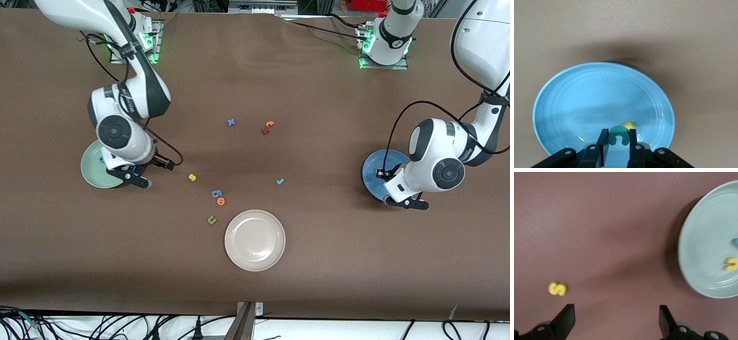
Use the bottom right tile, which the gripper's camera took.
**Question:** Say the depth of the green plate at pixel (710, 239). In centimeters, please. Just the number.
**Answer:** 25.7

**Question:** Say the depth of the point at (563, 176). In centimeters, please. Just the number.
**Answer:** 20.8

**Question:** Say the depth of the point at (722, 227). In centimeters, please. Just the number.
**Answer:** 25.5

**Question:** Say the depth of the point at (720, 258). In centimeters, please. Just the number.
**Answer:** 26.8

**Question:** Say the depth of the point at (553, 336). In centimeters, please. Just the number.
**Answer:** 10.0

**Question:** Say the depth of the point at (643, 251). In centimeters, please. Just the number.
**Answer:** 24.9

